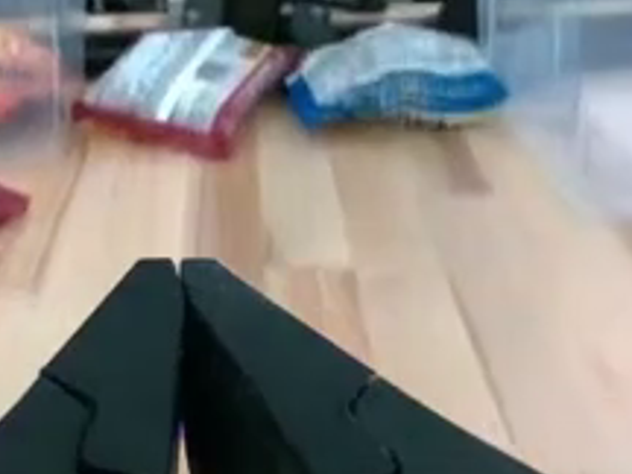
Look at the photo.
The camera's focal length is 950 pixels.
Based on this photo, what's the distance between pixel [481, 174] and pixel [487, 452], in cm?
53.9 centimetres
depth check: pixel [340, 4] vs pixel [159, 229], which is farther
pixel [340, 4]
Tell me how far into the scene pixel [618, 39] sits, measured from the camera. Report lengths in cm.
49.2 centimetres
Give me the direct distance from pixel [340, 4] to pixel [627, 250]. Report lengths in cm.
36.4 centimetres
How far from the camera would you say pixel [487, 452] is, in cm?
7.0 centimetres
